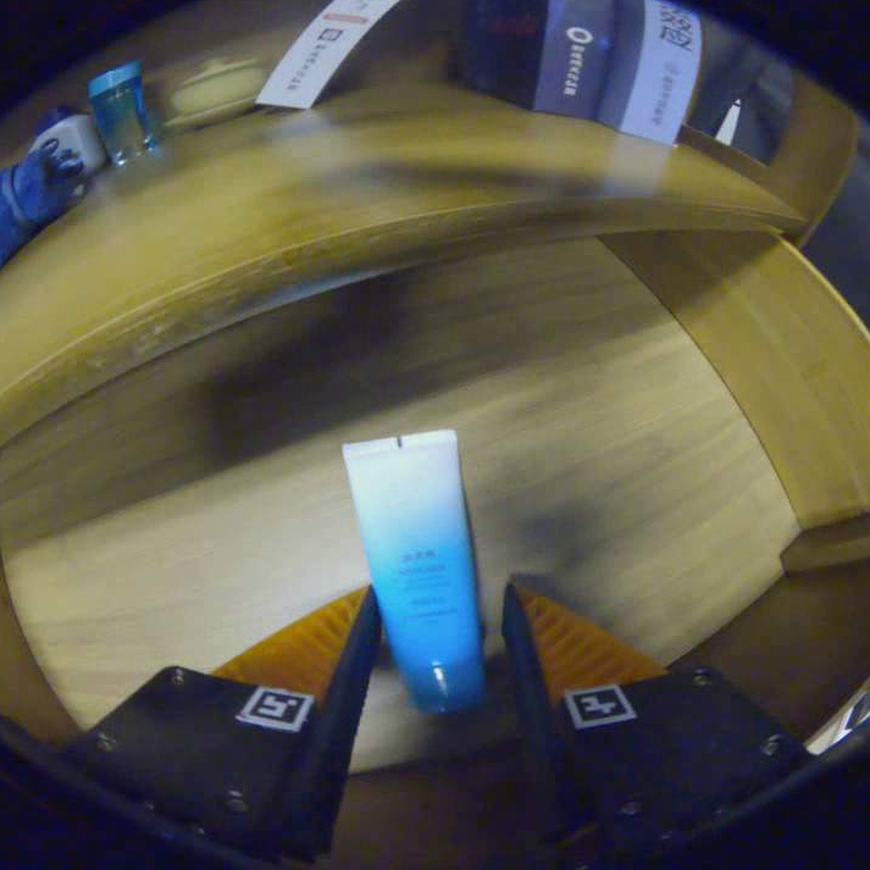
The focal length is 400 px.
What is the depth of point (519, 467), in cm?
18.1
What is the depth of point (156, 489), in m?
0.164
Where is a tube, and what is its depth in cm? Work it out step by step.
Pixel: (445, 685)
Edge pixels: (372, 580), (474, 566)
Span in pixels = √((474 - 372)² + (580 - 566)²) = 103 px
Actual span ≈ 3.5 cm
Depth = focal length × actual span / span in pixels = 400 × 3.5 / 103 = 13.6 cm
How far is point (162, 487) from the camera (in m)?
0.165
